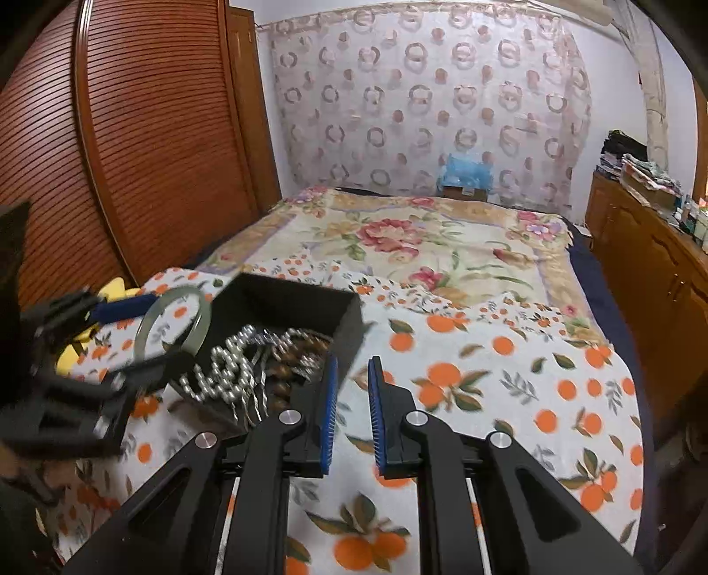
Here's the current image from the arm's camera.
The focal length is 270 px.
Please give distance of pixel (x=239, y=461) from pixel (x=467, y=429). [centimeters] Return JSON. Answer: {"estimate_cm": 16.5}
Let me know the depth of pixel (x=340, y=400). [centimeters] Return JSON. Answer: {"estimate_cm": 20.2}
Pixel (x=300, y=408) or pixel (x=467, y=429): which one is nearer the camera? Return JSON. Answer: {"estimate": "pixel (x=300, y=408)"}
